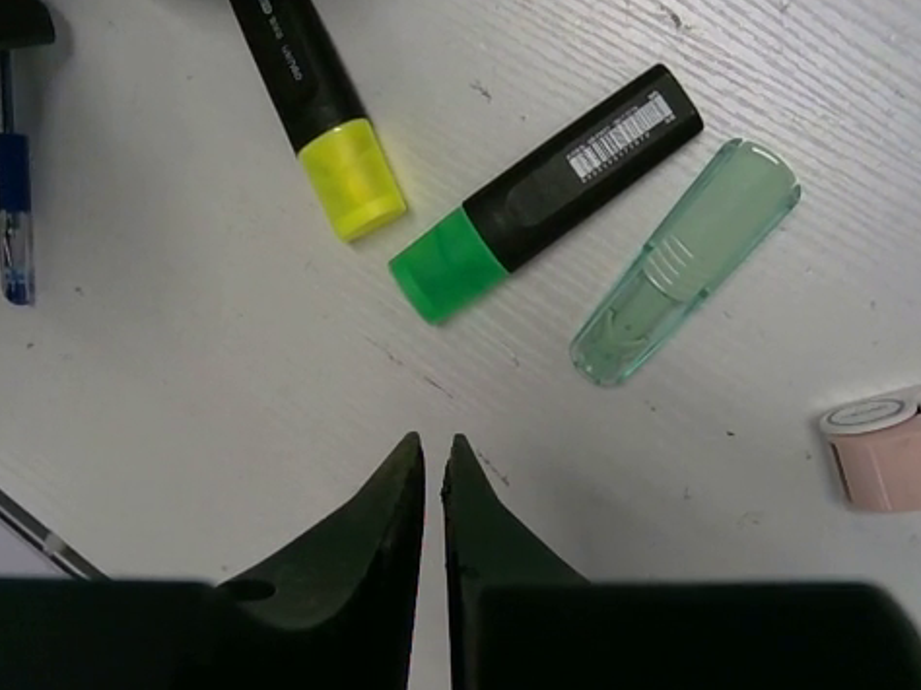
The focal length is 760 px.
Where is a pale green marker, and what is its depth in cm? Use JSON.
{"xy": [745, 191], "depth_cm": 21.7}
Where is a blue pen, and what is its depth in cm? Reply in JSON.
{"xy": [14, 228], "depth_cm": 29.7}
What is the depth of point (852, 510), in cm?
23.7
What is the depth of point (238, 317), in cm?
28.3
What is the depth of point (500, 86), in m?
0.244
